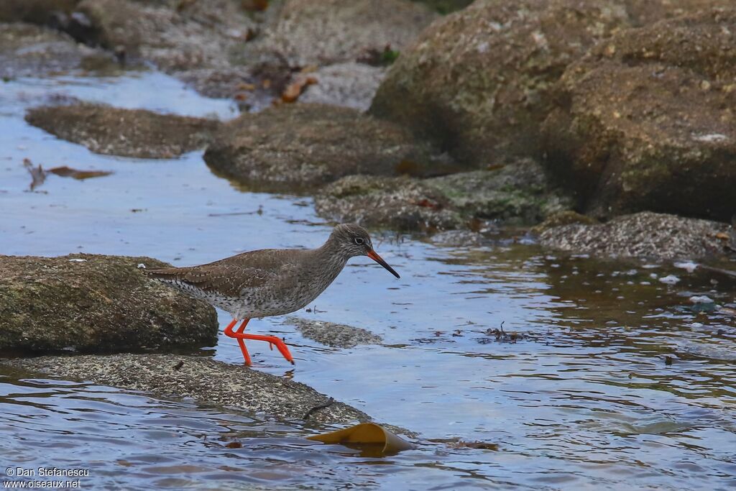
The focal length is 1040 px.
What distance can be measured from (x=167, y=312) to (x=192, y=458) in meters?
2.20

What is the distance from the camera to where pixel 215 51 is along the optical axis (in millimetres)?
21828

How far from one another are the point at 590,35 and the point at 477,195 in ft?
9.32

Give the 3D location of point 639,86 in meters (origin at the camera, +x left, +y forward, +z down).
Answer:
(-3.13, 11.95, -1.83)

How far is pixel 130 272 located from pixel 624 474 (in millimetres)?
4296

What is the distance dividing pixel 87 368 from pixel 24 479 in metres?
1.57

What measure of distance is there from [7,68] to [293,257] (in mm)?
13429

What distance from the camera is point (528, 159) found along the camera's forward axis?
1330 cm

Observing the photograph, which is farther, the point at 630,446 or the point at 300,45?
the point at 300,45

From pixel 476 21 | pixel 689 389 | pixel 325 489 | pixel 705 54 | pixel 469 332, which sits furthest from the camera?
pixel 476 21

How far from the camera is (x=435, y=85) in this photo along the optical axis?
46.8 feet

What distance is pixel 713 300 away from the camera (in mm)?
9594

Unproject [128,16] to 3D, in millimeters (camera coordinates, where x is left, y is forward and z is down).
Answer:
(5155, 22266, -4915)

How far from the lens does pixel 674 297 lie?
32.0 ft

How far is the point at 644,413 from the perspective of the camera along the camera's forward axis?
278 inches

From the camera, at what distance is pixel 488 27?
14117 millimetres

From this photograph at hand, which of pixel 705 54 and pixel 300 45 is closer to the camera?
pixel 705 54

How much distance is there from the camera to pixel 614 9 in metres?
14.1

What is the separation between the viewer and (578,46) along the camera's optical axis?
13.7 meters

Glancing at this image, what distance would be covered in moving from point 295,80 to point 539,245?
8750 millimetres

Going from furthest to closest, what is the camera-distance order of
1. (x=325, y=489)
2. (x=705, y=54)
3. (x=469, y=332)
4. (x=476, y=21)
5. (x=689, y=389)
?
(x=476, y=21) > (x=705, y=54) > (x=469, y=332) > (x=689, y=389) > (x=325, y=489)

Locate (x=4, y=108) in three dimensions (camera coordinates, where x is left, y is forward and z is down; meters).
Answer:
(6.01, 17.14, -2.27)

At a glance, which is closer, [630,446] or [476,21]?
[630,446]
